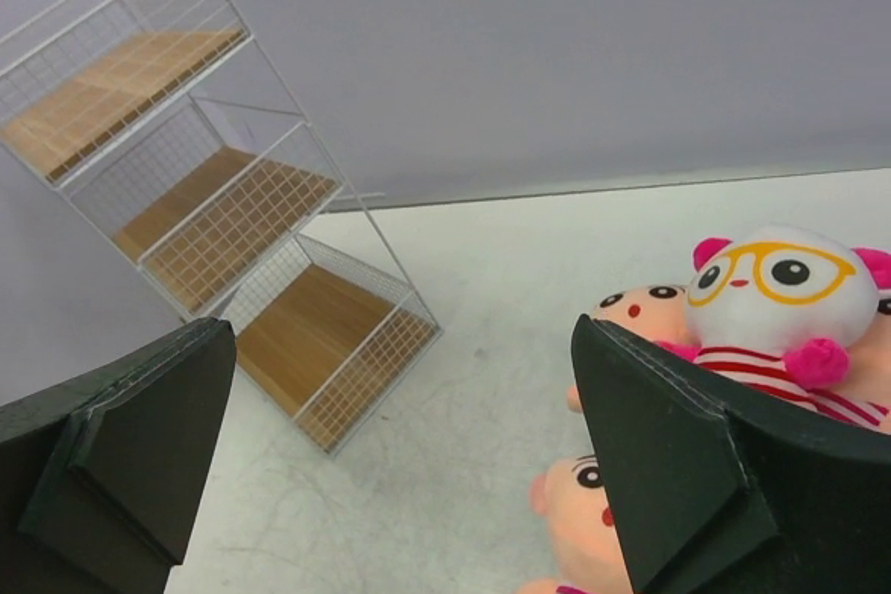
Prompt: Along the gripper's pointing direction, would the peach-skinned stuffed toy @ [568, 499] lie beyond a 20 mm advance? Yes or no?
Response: yes

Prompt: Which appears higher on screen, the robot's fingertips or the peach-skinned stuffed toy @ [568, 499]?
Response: the robot's fingertips

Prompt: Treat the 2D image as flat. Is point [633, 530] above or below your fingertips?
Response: below

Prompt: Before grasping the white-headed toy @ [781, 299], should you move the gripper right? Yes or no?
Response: yes

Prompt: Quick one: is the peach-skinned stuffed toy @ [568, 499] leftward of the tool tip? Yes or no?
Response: no

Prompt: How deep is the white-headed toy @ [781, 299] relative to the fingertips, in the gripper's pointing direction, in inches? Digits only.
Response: 5.7

